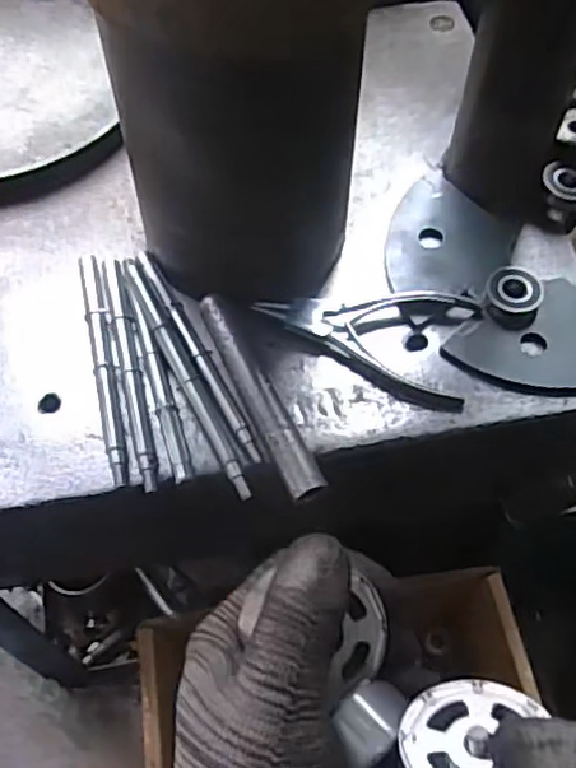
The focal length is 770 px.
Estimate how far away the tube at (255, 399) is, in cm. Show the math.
Edges: (204, 298), (312, 496)
True size across the line of sight ≈ 13.0 cm
Size in the image = sqrt((312 - 204)^2 + (496 - 298)^2) = 226 px
Depth = focal length * true size / size in the image = 770 * 13.0 / 226 = 44.3 cm
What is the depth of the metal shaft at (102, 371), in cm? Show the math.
Edges: (88, 257), (122, 486)
True size across the line of sight ≈ 13.9 cm
Size in the image = sqrt((122 - 88)^2 + (486 - 257)^2) = 232 px
Depth = focal length * true size / size in the image = 770 * 13.9 / 232 = 46.1 cm
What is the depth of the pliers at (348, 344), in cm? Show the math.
Edges: (251, 307), (463, 405)
True size across the line of sight ≈ 14.1 cm
Size in the image = sqrt((463 - 251)^2 + (405 - 307)^2) = 234 px
Depth = focal length * true size / size in the image = 770 * 14.1 / 234 = 46.4 cm
